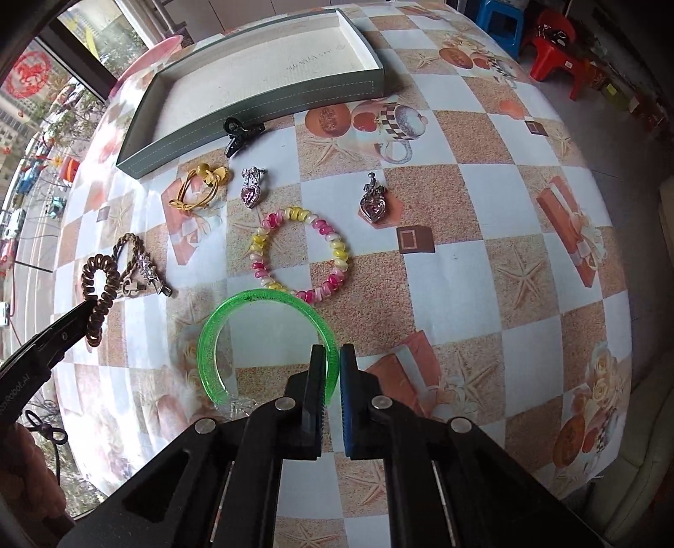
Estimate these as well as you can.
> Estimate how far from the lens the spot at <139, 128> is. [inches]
Roughly 8.5 inches from the viewpoint.
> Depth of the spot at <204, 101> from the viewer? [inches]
Maybe 8.8 inches.
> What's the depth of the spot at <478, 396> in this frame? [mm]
About 147 millimeters from the camera.
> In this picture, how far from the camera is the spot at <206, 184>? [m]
Roughly 0.202 meters from the viewpoint.
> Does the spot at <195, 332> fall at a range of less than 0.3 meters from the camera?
Yes.
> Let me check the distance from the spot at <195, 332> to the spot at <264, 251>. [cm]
It's about 8.4 centimeters.
